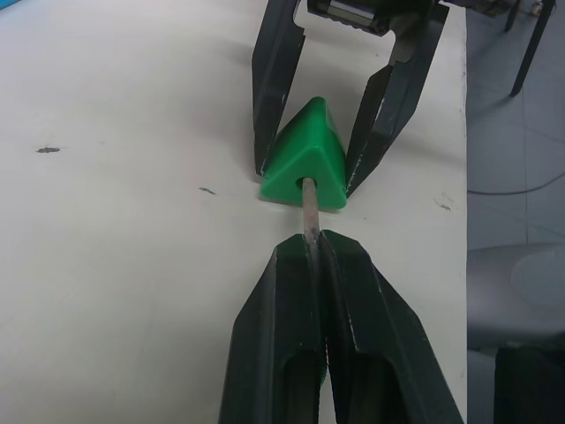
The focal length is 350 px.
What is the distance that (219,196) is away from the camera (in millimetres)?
131

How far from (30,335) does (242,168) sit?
0.286 ft

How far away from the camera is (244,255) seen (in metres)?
0.120

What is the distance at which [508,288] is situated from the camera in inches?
11.44

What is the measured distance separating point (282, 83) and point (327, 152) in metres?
0.028

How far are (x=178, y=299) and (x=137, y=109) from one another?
87mm

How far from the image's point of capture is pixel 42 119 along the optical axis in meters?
0.139

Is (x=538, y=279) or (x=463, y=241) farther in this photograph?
(x=538, y=279)

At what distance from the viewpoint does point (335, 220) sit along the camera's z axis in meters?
0.132

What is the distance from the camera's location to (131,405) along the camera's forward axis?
93mm

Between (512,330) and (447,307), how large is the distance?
224 millimetres

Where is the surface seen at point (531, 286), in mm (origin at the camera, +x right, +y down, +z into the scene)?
(203, 63, 282)

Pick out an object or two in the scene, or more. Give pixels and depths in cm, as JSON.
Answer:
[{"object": "green triangular plastic block", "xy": [304, 164], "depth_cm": 12.0}]

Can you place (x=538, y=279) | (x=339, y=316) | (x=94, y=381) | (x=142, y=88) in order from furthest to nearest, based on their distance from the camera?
(x=538, y=279), (x=142, y=88), (x=94, y=381), (x=339, y=316)

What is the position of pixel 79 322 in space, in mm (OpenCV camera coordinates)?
(-61, 34, 102)

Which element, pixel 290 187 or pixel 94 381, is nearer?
pixel 94 381

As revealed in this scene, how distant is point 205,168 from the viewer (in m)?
0.137

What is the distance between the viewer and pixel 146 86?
0.157 meters
